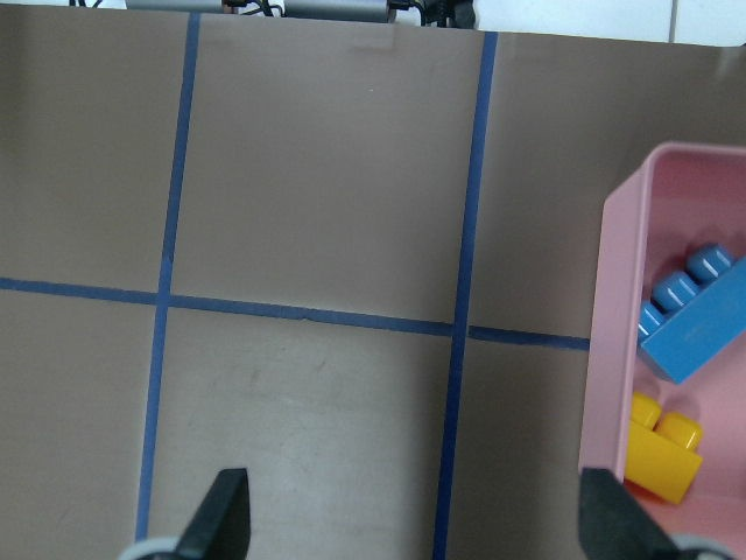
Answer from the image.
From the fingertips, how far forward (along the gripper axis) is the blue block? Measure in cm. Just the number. 21.4
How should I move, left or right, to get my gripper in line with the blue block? right
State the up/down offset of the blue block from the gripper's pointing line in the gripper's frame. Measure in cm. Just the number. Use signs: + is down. -0.9
